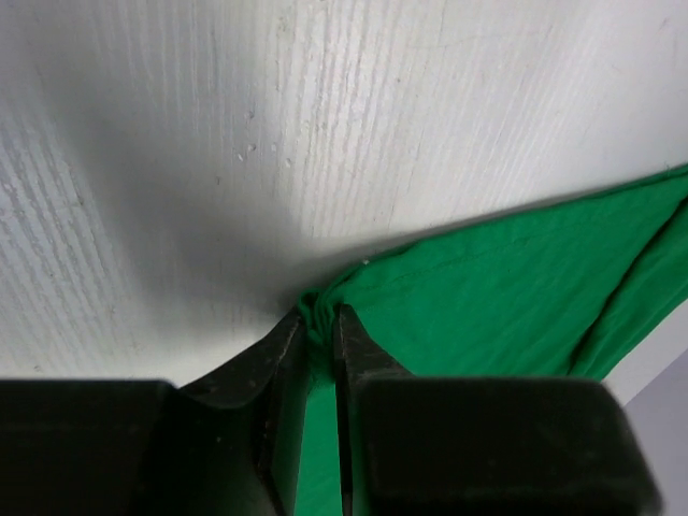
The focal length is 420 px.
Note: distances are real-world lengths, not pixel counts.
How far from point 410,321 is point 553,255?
3.00 inches

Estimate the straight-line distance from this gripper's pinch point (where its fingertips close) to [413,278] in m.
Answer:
0.038

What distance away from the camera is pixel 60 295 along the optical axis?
0.106m

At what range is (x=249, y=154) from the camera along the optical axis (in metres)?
0.103

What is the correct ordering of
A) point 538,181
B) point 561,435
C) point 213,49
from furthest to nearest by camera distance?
1. point 538,181
2. point 213,49
3. point 561,435

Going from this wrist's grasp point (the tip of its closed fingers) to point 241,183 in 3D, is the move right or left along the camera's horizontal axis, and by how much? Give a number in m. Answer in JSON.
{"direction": "left", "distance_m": 0.019}

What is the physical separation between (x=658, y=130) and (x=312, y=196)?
6.11 inches

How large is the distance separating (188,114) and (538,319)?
0.718ft

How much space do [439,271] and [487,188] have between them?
0.036 metres

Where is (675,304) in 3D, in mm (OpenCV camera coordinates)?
(254, 32, 312)

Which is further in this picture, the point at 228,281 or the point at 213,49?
the point at 228,281

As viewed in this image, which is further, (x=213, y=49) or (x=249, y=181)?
(x=249, y=181)

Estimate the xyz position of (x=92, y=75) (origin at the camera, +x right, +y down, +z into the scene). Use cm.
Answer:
(-4.6, -3.5, 7.9)

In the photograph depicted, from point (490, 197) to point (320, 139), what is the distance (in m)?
0.077

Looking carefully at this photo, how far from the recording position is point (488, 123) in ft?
0.428

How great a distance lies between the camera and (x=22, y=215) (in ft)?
0.293

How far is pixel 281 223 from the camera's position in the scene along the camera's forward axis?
0.397ft

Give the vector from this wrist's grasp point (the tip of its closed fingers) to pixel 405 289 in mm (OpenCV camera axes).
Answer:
(32, -6, 15)

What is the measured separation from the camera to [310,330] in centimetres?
14.5

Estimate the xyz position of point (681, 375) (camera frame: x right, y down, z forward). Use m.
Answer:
(0.489, 0.161, 0.591)

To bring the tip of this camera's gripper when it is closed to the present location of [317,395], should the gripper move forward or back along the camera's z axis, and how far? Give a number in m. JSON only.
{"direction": "forward", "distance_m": 0.035}

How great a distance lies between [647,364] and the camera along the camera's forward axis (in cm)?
49.2

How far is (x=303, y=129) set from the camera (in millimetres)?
105

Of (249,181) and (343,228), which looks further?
(343,228)

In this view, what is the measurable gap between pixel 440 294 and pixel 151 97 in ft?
0.430

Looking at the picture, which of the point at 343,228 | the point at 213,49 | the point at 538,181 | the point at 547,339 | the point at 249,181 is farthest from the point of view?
the point at 547,339

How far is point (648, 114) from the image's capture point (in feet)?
0.537
